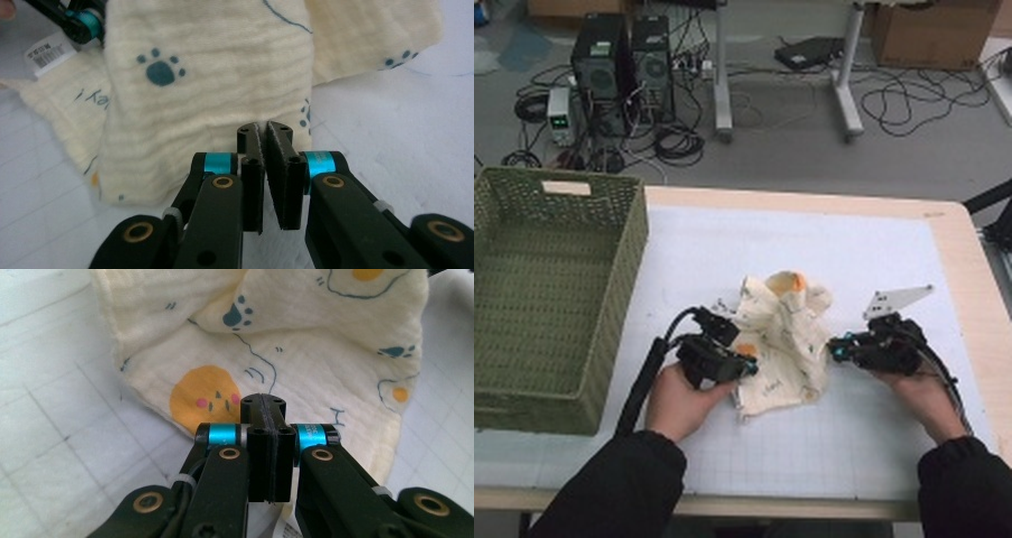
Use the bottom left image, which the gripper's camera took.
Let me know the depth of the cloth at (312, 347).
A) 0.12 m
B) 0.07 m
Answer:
A)
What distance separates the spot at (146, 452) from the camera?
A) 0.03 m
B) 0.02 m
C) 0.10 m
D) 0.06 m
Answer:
C)
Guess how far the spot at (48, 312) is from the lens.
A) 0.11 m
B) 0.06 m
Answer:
A)
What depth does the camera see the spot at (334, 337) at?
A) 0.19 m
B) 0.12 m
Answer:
B)
